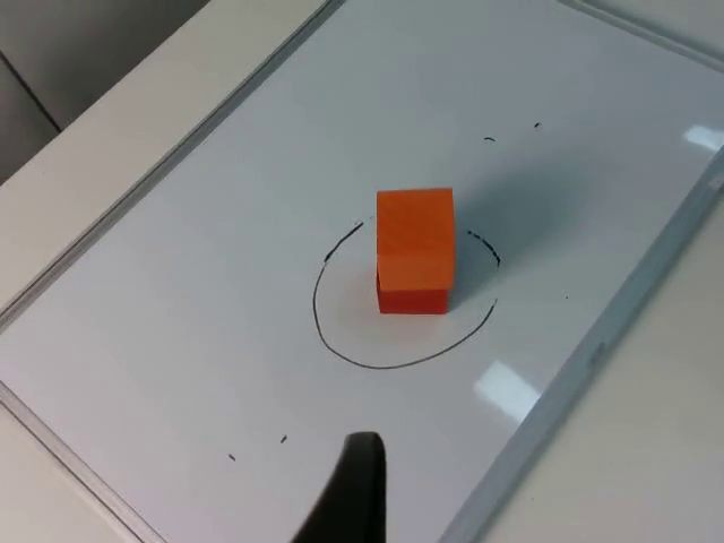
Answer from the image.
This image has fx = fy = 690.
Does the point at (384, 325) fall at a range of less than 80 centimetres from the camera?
yep
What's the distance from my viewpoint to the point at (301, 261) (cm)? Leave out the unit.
54.5
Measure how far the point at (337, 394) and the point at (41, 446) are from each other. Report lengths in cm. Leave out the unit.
21.6
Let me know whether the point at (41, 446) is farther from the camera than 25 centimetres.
yep
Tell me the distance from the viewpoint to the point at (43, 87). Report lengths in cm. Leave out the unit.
68.0
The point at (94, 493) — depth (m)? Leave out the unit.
0.482
